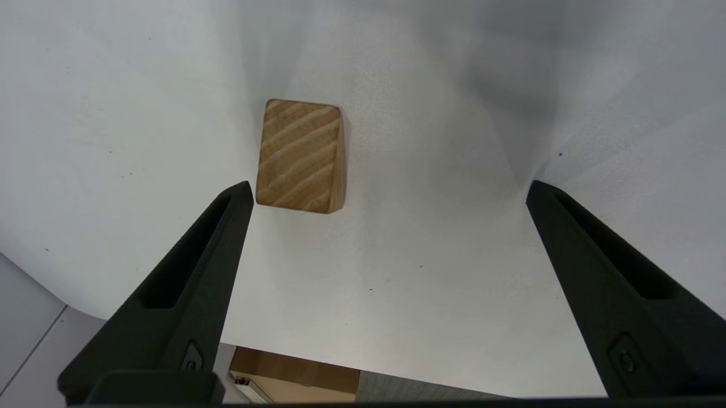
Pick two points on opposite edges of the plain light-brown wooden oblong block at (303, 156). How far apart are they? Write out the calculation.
Actual span ≈ 3.5 cm
Opposite edges: (298, 210), (309, 102)
Span in the image = √((309 - 298)² + (210 - 102)²) = 109 px
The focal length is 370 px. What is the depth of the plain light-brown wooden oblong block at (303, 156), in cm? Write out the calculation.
Distance from the camera = focal length × actual span / span in the image = 370 × 3.5 / 109 = 11.9 cm
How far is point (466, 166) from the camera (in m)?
0.127
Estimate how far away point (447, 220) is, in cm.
15.0
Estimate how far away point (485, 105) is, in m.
0.109
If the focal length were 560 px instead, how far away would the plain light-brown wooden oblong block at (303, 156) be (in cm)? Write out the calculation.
Distance from the camera = focal length × actual span / span in the image = 560 × 3.5 / 109 = 18.0 cm
